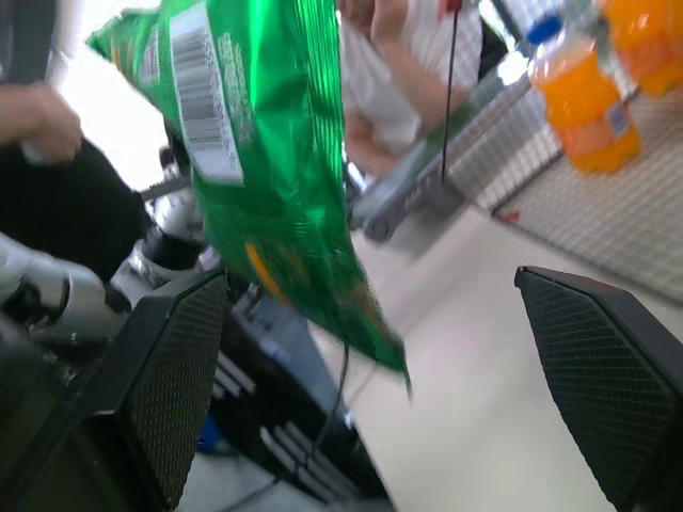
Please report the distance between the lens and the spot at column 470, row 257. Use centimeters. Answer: 45.7
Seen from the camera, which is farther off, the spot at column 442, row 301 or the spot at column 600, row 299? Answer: spot at column 442, row 301
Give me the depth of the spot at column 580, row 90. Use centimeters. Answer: 36.6
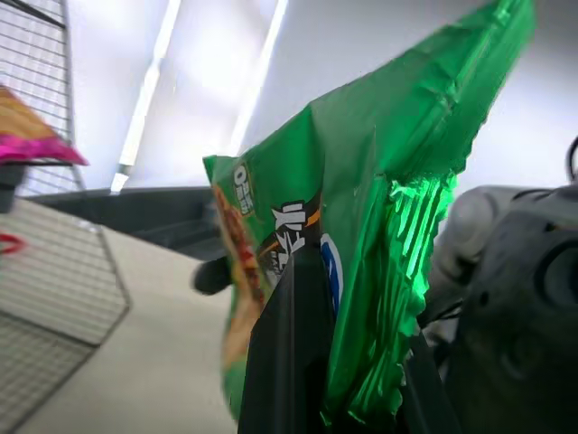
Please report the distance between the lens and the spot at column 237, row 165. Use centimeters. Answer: 14.8
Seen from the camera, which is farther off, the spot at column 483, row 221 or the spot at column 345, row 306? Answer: spot at column 483, row 221
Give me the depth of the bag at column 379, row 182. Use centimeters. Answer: 6.1
